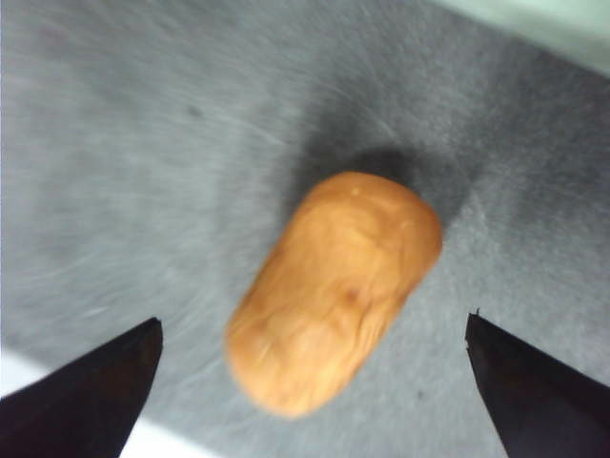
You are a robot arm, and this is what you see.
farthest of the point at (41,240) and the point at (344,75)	the point at (41,240)
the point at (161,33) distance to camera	165 millimetres
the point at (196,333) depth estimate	186 millimetres
